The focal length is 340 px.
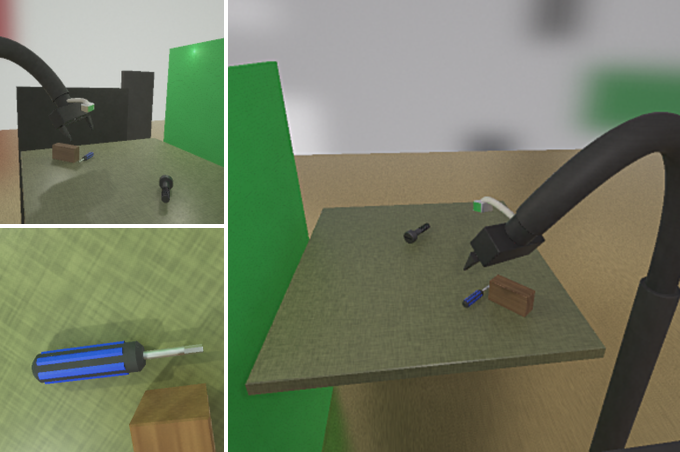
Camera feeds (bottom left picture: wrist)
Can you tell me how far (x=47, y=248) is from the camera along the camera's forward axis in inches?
7.95

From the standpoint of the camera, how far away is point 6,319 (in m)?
0.215

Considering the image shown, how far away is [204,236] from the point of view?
180mm

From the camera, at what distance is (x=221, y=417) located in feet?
0.630

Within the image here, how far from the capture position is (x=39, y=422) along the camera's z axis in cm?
22.0

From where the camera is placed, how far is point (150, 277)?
19.0cm

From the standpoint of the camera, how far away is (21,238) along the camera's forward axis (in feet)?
0.672

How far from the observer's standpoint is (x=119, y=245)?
0.629 ft
